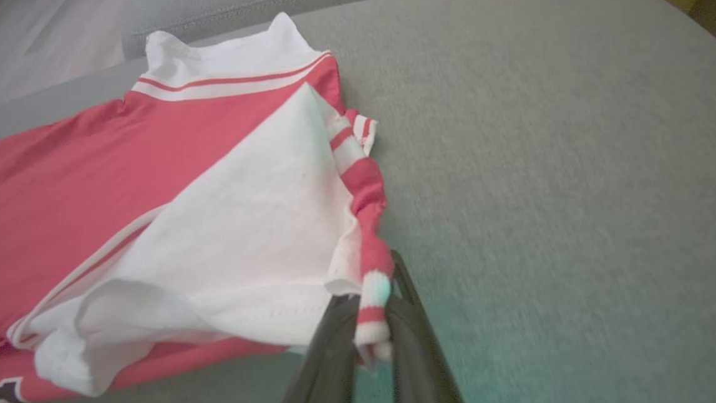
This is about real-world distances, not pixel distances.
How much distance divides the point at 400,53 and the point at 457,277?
18.2 cm

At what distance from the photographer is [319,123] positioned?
143 millimetres

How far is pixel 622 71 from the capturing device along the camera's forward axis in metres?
0.209

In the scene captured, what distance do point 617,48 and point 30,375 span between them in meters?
0.403

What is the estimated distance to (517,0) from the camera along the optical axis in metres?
0.277

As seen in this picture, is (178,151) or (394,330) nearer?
(394,330)

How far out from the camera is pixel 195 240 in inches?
4.98

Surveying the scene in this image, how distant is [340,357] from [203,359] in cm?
9.0

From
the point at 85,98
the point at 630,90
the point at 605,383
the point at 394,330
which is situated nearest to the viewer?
the point at 394,330

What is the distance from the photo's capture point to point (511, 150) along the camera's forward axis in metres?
0.180

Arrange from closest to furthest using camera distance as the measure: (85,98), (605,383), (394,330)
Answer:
(394,330) → (605,383) → (85,98)

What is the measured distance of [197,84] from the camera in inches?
9.46

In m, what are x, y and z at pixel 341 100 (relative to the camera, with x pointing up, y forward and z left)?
(0.070, 0.223, 0.011)

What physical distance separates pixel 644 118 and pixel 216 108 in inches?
10.98

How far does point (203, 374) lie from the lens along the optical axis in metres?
0.140

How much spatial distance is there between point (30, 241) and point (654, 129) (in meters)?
0.383

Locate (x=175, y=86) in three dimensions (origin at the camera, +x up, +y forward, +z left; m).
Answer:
(0.086, 0.245, 0.137)

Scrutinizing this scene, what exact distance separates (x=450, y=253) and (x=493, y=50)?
170 millimetres

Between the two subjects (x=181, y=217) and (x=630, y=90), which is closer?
(x=181, y=217)

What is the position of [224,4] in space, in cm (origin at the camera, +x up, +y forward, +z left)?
(26.6, 44.6, 17.9)

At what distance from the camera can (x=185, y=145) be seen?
20.9 cm

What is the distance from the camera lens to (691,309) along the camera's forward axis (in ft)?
0.407

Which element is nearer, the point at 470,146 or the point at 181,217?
the point at 181,217
